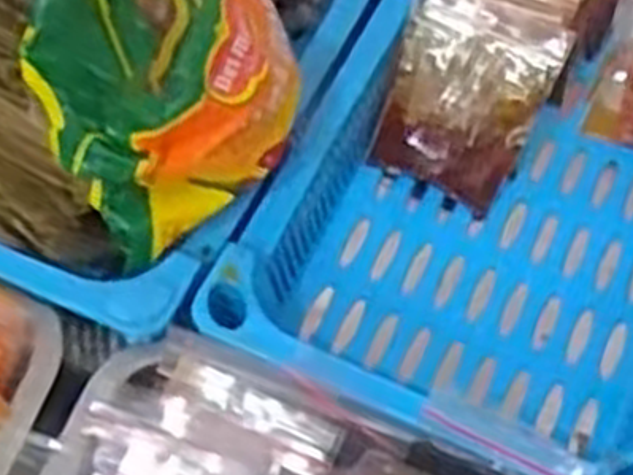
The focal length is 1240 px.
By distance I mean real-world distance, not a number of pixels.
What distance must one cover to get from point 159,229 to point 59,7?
3.99 inches

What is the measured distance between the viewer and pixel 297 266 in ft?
1.84

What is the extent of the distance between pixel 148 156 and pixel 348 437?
0.441ft

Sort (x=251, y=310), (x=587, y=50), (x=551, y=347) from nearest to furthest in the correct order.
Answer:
(x=251, y=310) < (x=551, y=347) < (x=587, y=50)

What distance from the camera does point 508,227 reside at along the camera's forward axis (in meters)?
0.58

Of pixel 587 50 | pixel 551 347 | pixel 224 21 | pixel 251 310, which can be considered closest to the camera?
pixel 224 21

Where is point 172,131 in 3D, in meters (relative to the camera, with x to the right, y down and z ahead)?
(-0.054, -0.040, 0.468)

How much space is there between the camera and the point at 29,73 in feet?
1.67

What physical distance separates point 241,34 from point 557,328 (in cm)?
20.4

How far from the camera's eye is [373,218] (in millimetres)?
585

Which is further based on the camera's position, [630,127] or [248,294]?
[630,127]

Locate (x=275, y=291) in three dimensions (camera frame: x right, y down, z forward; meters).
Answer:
(-0.018, 0.024, 0.551)

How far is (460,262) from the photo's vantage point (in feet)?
1.89

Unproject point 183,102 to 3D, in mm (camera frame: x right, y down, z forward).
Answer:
(-49, -50, 457)

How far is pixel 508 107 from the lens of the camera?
0.57 metres

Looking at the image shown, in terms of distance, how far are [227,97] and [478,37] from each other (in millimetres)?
158

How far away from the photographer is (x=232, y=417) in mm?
491

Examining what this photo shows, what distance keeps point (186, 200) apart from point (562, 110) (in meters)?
0.21

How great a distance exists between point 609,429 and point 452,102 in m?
0.16

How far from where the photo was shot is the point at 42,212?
1.717ft

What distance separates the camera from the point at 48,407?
0.49 m

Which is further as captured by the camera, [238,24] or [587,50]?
[587,50]

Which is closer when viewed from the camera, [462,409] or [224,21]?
[224,21]
